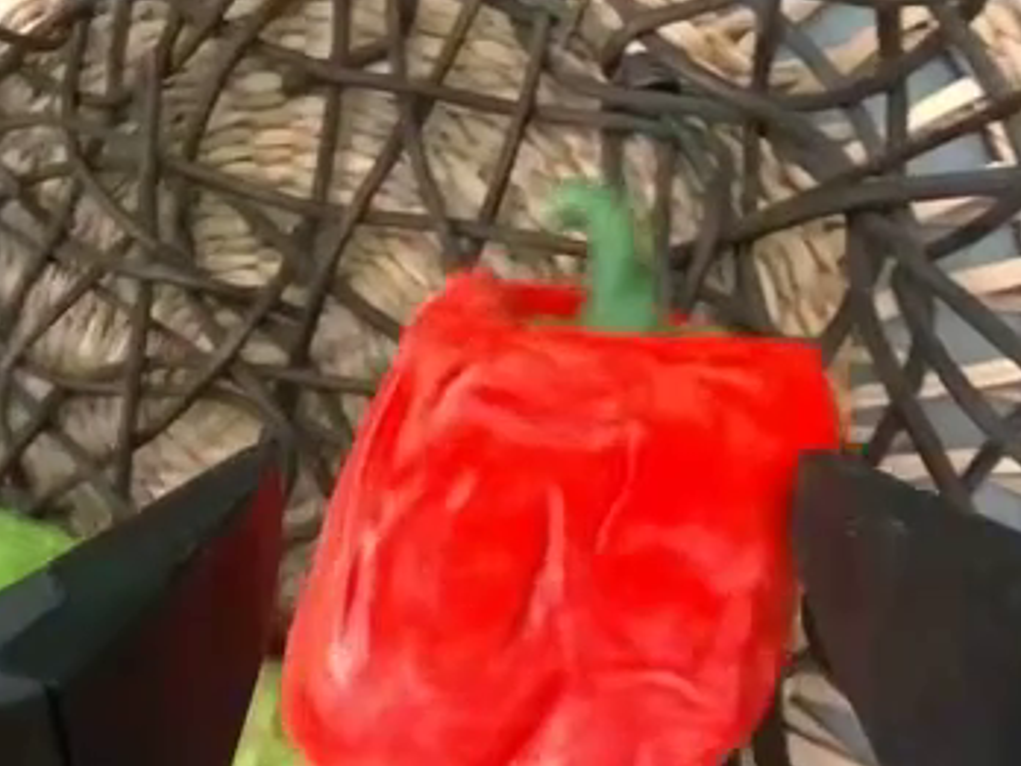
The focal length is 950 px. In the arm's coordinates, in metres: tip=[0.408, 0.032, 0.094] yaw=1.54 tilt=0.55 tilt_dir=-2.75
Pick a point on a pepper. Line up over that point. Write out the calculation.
Pepper: at (535, 661)
Going straight down, the gripper lands at: (553, 487)
Offset right in the picture ≈ -0.003 m
Offset up in the picture ≈ -0.022 m
Picture right, in the arm's axes = (cos(yaw), sin(yaw)) = (cos(1.54), sin(1.54)) = (0.031, 1.000)
Picture up, in the arm's axes = (-sin(yaw), cos(yaw)) = (-1.000, 0.031)
Move = offset right × picture right + offset up × picture up = -0.003 × (0.031, 1.000) + (-0.022) × (-1.000, 0.031) = (0.022, -0.004) m
New position = tip + move = (0.408, 0.032) + (0.022, -0.004) = (0.430, 0.028) m
Distance to move = √(0.022² + (-0.004)²) = 0.022 m
Lined up to begin with (within 0.02 m)? 0.022 ≥ 0.02, so no
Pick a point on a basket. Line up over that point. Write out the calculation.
Basket: at (110, 68)
Going straight down, the gripper lands at: (553, 487)
Offset right in the picture ≈ -0.107 m
Offset up in the picture ≈ 0.091 m
Picture right, in the arm's axes = (cos(yaw), sin(yaw)) = (cos(1.54), sin(1.54)) = (0.031, 1.000)
Picture up, in the arm's axes = (-sin(yaw), cos(yaw)) = (-1.000, 0.031)
Move = offset right × picture right + offset up × picture up = -0.107 × (0.031, 1.000) + 0.091 × (-1.000, 0.031) = (-0.094, -0.104) m
New position = tip + move = (0.408, 0.032) + (-0.094, -0.104) = (0.314, -0.072) m
Distance to move = √((-0.094)² + (-0.104)²) = 0.140 m
Lined up to begin with (within 0.02 m)? 0.140 ≥ 0.02, so no
